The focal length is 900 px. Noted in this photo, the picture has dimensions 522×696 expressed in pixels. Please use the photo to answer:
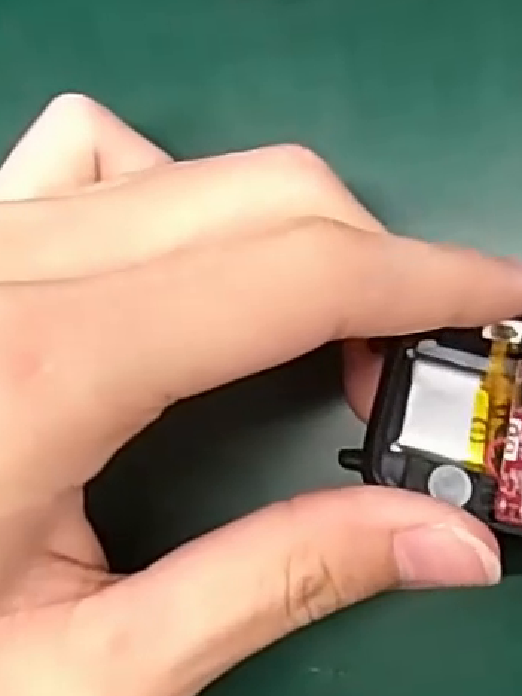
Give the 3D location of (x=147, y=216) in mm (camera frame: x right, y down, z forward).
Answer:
(-17, -20, 138)

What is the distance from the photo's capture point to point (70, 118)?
17.4 centimetres

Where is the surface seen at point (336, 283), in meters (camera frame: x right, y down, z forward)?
(0.011, -0.009, 0.131)

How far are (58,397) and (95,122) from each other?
2.88 inches

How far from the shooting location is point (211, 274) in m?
0.126

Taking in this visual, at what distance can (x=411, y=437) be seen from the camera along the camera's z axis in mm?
150

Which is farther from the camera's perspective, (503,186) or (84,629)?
(503,186)

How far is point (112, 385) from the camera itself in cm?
12.2

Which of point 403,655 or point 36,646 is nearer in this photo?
point 36,646

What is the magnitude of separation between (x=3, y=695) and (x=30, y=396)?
0.158ft

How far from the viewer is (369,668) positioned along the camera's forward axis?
0.172 meters

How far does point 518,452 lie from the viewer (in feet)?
0.495

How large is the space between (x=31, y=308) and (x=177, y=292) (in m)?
0.019

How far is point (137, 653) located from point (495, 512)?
0.201 feet

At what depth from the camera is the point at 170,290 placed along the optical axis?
12.5 centimetres

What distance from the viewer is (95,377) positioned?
12.1 cm

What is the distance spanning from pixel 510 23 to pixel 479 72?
0.036ft

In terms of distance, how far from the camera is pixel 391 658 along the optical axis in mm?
171

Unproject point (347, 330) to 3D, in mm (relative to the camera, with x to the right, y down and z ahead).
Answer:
(13, -2, 134)

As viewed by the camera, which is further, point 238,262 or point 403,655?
point 403,655

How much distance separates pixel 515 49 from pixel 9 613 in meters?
0.133
